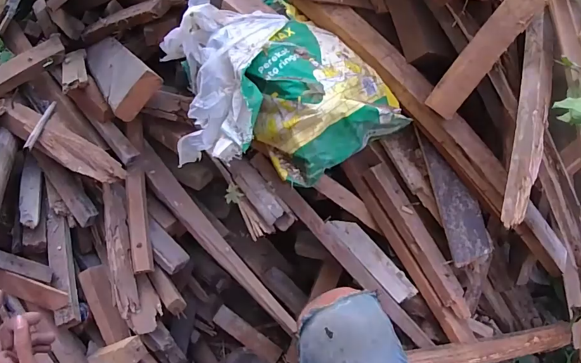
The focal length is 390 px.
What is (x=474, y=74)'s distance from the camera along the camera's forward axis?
0.650m

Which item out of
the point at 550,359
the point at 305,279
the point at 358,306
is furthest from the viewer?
the point at 305,279

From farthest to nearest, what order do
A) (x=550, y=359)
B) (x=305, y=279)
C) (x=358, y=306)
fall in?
(x=305, y=279) > (x=550, y=359) > (x=358, y=306)

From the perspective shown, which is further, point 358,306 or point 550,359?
point 550,359

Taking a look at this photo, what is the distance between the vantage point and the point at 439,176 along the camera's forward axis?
809 mm

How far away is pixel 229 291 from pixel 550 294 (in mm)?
1164

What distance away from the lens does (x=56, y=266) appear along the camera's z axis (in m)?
0.795

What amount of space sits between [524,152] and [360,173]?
385 millimetres

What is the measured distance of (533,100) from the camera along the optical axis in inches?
23.22

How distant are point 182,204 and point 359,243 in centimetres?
43.7

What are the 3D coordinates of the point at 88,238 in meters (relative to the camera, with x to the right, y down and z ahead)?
(-0.570, 0.126, 0.979)

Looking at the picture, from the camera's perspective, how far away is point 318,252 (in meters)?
0.948

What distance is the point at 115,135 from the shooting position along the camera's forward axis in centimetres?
88.2

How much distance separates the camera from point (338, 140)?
2.315 ft

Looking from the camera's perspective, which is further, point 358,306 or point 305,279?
point 305,279

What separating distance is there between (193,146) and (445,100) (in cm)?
48.0

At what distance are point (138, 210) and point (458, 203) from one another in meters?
0.727

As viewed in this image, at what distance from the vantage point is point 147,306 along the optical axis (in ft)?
2.713

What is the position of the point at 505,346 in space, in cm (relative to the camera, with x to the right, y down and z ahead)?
(49.5, 37.3, 74.1)

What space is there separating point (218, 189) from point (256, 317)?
41.2cm

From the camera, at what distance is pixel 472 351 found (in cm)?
75.9

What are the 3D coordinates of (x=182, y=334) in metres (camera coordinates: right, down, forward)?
(-0.326, 0.418, 1.031)
